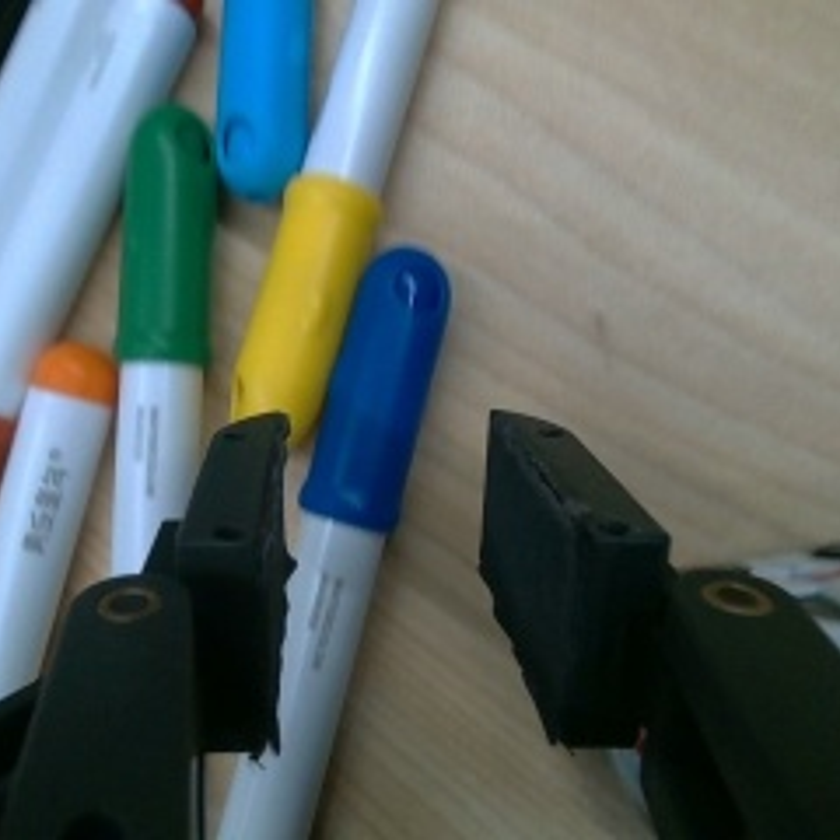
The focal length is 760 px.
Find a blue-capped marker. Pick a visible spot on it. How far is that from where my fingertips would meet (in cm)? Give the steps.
Where the fingertips would meet: at (381, 465), depth ≈ 11.2 cm
Blue-capped marker: at (400, 306), depth ≈ 12.4 cm
Forward = object depth - fingertip depth = 12.4 - 11.2 = 1.2 cm
Right of the fingertips ≈ 0.4 cm
Down from the fingertips ≈ -2.5 cm
Straight-line distance = √(forward² + right² + down²) = √(1.2² + 0.4² + (-2.5)²) = 2.8 cm
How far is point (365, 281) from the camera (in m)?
0.128
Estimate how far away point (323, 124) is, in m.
0.129
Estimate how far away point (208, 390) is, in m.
0.141
